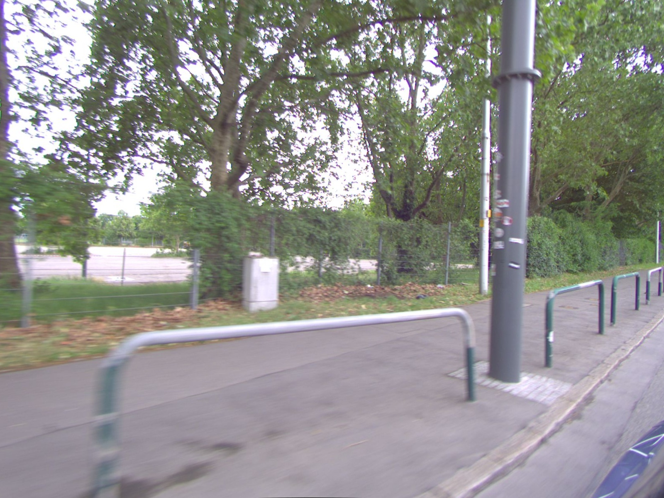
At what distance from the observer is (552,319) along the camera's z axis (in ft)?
26.4

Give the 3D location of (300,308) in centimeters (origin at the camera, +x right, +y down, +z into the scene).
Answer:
(-61, 111, 791)

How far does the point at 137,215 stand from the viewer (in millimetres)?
6404

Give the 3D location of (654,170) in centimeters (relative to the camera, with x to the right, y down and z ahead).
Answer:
(2220, -520, 2953)

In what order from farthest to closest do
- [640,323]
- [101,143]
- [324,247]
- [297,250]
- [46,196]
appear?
[101,143], [324,247], [297,250], [640,323], [46,196]

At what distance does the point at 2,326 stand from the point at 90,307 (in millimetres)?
1305

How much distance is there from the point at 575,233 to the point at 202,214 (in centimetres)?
1949

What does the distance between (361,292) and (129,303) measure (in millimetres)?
6543

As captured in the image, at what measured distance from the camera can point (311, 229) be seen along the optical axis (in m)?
10.7

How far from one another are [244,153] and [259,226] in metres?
1.61

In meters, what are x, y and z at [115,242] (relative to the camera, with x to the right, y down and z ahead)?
(-3.31, -0.09, 6.14)

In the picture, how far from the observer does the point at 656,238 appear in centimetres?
4381

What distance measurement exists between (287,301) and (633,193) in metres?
27.7

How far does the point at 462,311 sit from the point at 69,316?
23.6 ft

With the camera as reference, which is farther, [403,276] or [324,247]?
[403,276]

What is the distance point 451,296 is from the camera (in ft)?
35.2

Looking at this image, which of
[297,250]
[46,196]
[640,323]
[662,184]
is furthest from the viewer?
[662,184]

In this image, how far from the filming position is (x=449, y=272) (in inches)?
563

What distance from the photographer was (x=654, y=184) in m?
27.3

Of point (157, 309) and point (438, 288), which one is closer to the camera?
point (157, 309)

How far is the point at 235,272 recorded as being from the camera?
8.05 metres

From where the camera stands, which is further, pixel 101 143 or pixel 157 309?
pixel 101 143

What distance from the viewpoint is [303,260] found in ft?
35.6
